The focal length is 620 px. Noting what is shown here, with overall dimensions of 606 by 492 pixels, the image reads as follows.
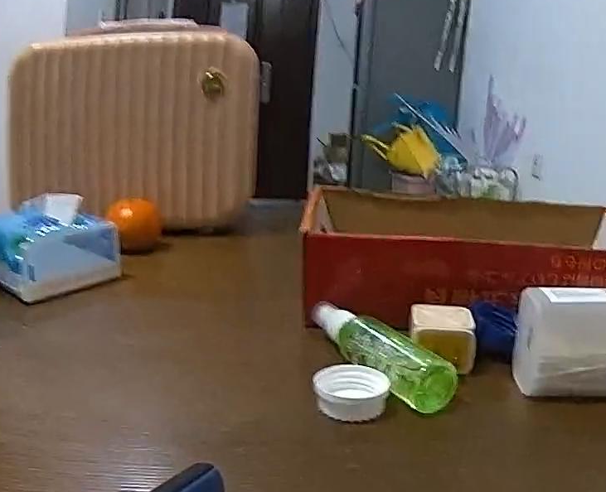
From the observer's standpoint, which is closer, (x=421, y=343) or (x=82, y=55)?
(x=421, y=343)

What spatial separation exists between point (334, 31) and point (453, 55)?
1843 millimetres

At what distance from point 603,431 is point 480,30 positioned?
2.92 m

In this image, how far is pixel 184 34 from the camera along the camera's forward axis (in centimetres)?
68.2

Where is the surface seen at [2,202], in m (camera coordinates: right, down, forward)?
(-1.518, -0.248, 2.854)

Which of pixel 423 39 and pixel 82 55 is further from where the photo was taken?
pixel 423 39

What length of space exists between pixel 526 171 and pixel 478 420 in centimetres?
205.7

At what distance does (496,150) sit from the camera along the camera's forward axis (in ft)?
8.46

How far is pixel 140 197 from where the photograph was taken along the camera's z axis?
712 mm

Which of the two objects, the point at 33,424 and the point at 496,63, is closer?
the point at 33,424

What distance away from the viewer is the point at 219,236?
28.61 inches

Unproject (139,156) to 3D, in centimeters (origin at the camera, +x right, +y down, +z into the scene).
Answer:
(-19.2, -10.6, 70.0)

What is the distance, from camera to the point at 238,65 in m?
0.69

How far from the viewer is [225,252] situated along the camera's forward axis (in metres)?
0.66

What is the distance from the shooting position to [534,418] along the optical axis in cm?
32.2

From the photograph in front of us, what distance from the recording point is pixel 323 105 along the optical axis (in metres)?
4.96

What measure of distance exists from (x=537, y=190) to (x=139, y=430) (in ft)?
6.67
